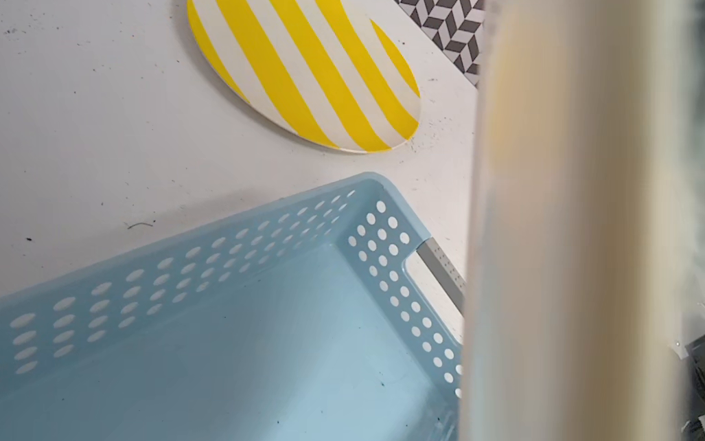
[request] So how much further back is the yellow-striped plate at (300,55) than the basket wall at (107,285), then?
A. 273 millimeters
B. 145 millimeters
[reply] A
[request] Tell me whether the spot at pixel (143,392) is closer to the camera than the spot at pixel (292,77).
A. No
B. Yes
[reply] B
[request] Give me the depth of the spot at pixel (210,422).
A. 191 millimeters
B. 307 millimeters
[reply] B
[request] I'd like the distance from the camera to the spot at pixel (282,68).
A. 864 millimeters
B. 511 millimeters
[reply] B
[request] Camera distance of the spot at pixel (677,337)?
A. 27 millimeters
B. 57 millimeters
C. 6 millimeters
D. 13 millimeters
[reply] B
